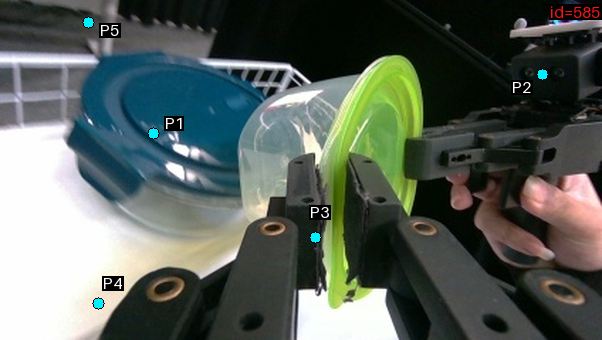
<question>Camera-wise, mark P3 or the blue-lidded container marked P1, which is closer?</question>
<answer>I'd say mark P3.</answer>
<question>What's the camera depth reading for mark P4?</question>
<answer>Roughly 16.0 centimeters.</answer>
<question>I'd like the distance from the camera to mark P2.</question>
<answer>19.8 centimeters from the camera.</answer>
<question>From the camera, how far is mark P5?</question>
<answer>Around 188.9 centimeters.</answer>
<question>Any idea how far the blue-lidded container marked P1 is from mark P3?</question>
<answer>Estimated: 13.6 centimeters.</answer>
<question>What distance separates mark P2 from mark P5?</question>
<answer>Around 239.8 centimeters.</answer>
